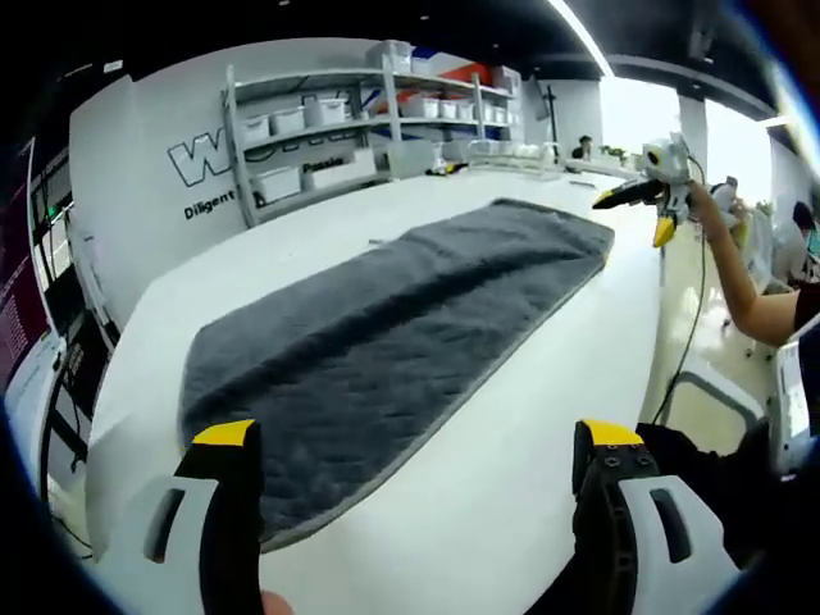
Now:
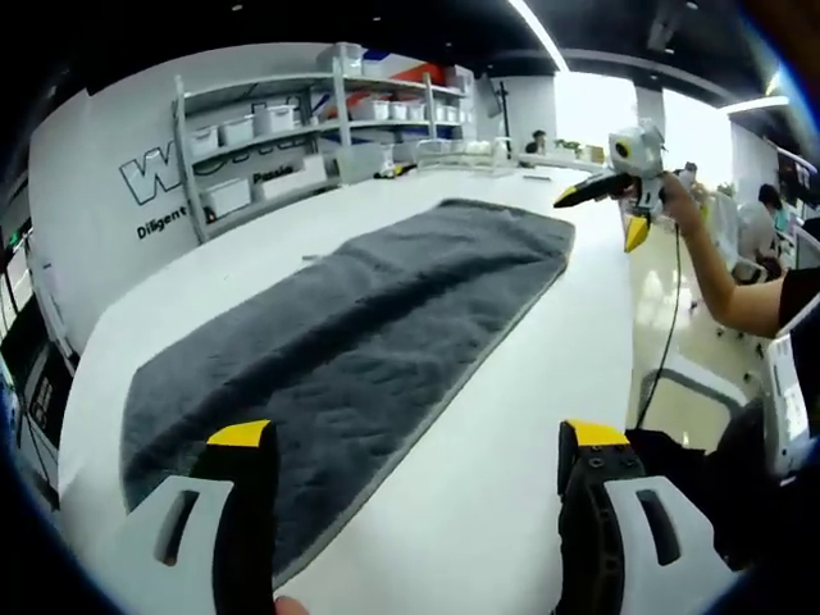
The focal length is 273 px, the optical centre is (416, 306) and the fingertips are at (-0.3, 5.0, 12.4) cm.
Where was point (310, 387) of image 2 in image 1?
[386, 344]
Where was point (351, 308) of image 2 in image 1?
[424, 283]
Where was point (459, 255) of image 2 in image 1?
[514, 247]
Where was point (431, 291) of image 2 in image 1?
[488, 276]
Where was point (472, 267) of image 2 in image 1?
[525, 258]
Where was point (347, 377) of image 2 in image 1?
[420, 337]
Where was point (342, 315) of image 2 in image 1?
[417, 287]
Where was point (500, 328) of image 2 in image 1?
[547, 308]
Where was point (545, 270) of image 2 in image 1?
[585, 266]
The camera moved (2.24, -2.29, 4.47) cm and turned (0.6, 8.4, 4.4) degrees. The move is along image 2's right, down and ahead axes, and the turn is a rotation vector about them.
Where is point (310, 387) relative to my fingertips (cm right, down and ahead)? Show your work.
In image 1: (386, 344)
Lens distortion: too large to triangulate
Depth ≈ 18.5 cm
Right of the camera ≈ -7.8 cm
Down from the camera ≈ 6.0 cm
From the fingertips = (right, down, depth) - fingertips = (-7.8, 6.0, 18.5) - (-0.3, 5.0, 12.4) = (-7.5, 1.0, 6.1) cm
Would the fingertips close on that exact spot? no
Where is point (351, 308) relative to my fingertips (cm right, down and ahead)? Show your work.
In image 1: (424, 283)
Lens distortion: small
Without the rotation = (424, 283) rotated by (-0.6, -8.4, -4.4) degrees = (382, 287)
Disparity in x = 382 - 351 = 31 px
Pixels from centre = 382 - 416 = -34 px
Depth = (focal length × move right - pixels from centre × move ahead) / disparity = (273 × 2.24 - (-34) × 4.47) / 31 = (611.52 - (-151.98)) / 31 = 763.5 / 31 = 24.6 cm
Right of the camera = (x - centre x) × depth / focal length = (351 - 416) × 24.6 / 273 = -5.9 cm
Down from the camera = (y - centre y) × depth / focal length = (308 - 306) × 24.6 / 273 = 0.2 cm
From the fingertips = (right, down, depth) - fingertips = (-5.9, 0.2, 24.6) - (-0.3, 5.0, 12.4) = (-5.6, -4.8, 12.2) cm
Would the fingertips close on that exact spot? no
